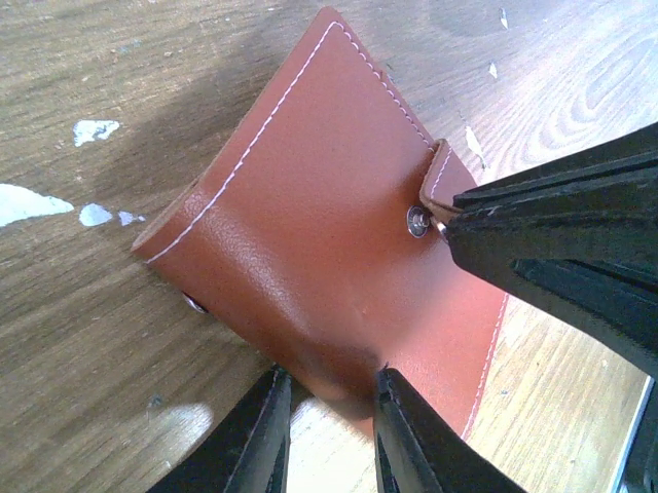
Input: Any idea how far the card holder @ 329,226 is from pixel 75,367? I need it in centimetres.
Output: 5.6
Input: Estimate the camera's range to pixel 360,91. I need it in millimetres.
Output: 96
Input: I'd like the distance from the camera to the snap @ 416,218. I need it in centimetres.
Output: 10.6
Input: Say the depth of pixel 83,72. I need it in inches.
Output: 2.9
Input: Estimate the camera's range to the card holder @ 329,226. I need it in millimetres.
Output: 88
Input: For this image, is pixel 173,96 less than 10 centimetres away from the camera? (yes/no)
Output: yes
